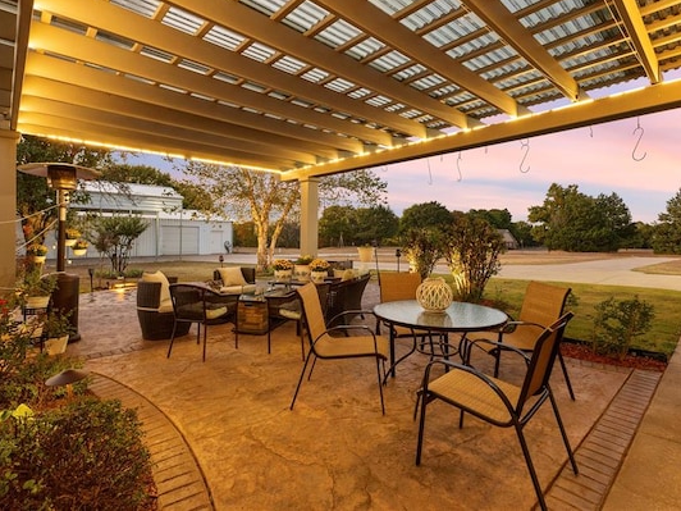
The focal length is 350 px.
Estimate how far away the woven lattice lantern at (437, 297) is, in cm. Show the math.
Edge pixels: (415, 295), (453, 295)
Actual span ≈ 32.4 cm
Apparent span = 453 − 415 = 38 px
Distance = focal length × actual span ÷ apparent span = 350 × 32.4 ÷ 38 = 298.4 cm
